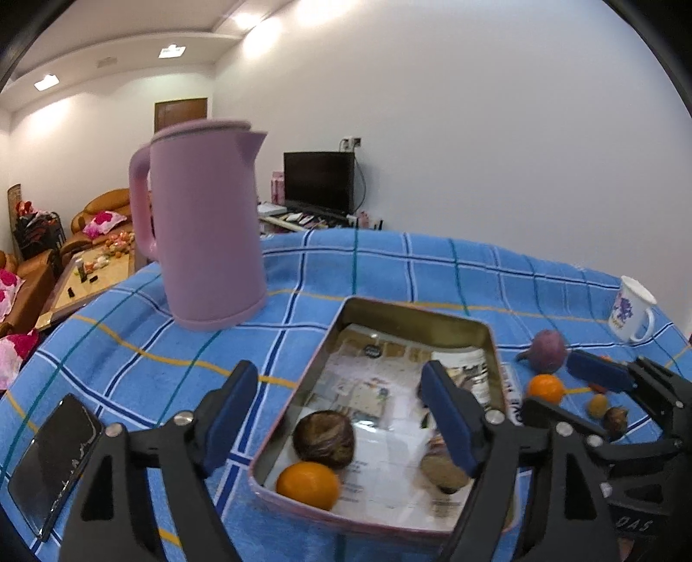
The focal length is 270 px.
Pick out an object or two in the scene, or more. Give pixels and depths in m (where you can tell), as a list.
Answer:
- white mug (632, 309)
- metal tray (415, 314): 0.255 m
- dark brown fruit (325, 439): 0.149 m
- black phone (52, 463)
- pink kettle (203, 225): 0.234 m

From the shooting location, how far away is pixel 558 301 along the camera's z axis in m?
0.347

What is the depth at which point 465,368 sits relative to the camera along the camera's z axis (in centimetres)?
23.3

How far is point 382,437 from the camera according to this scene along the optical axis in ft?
0.581

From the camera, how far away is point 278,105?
80.80 inches

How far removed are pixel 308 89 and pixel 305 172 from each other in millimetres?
815

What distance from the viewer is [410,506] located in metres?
0.127

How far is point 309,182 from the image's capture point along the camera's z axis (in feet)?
6.315

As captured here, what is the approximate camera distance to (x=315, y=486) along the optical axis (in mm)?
115

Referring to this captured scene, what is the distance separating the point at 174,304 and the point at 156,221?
0.333 feet

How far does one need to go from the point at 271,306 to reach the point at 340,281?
0.335 ft

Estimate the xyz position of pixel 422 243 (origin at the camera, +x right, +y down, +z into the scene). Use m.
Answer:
(0.133, -0.083, 0.398)

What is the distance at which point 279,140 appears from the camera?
2215 mm

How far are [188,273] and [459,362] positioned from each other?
299 mm

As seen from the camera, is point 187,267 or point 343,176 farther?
point 343,176

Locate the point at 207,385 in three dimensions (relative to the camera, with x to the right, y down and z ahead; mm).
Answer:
(-116, 79, 204)

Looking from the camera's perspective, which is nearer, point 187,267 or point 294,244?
point 187,267

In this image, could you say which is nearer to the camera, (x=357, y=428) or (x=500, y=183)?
(x=357, y=428)
